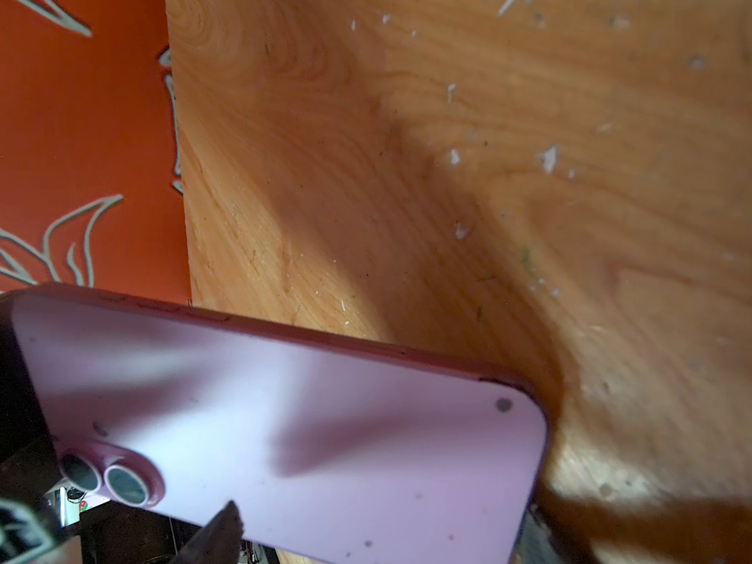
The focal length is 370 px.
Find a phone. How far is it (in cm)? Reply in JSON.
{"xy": [372, 449], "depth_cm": 9.3}
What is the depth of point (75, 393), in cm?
11.3
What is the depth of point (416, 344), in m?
0.123
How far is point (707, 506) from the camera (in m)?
0.064
